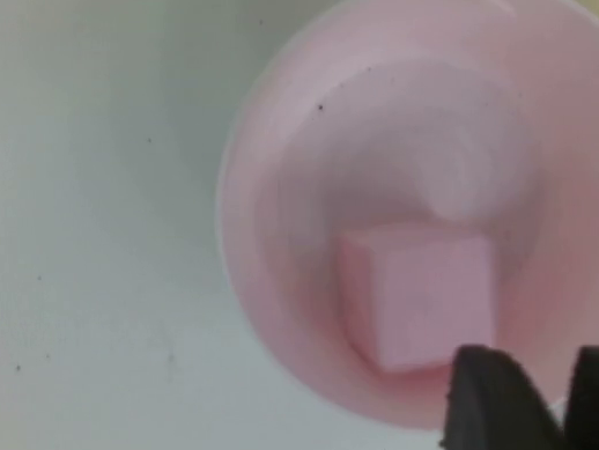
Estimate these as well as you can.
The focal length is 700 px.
Length of the straight line joining the point at column 566, row 163 and the point at column 505, row 246 (centimetres)? No need to be exact. 3
How far are the point at column 541, row 240 and the point at column 118, row 169 from each other (centimetres)? No need to be exact. 14
Report the depth value at the point at column 245, row 399. Give it in centimetres. No need to be exact. 23
Can you measure the point at column 296, row 310 to the point at column 267, row 116 (centimetres)? No need to be exact. 6
The point at column 118, row 169 — depth (centimetres)? No need to be exact. 21
